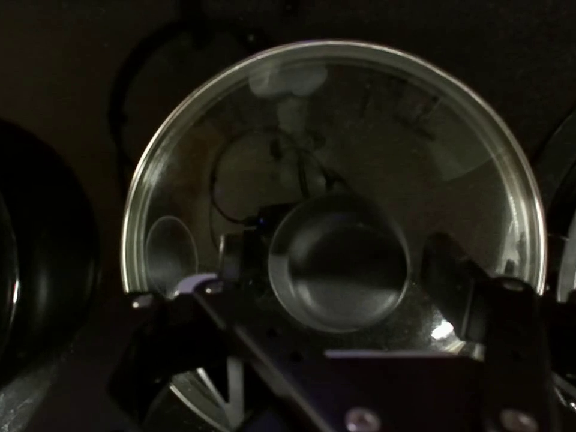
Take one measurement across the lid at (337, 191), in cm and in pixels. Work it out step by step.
Actual size ≈ 18.1 cm
Endpoints: (152, 140), (545, 249)
Apparent size = sqrt((545 - 152)^2 + (249 - 140)^2) = 408 px
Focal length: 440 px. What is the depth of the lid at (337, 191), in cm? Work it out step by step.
Depth = focal length * actual size / apparent size = 440 * 18.1 / 408 = 19.5 cm
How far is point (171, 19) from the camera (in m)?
0.206
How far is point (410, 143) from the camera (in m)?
0.205
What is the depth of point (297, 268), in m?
0.159
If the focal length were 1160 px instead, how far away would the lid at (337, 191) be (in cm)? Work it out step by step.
Depth = focal length * actual size / apparent size = 1160 * 18.1 / 408 = 51.5 cm
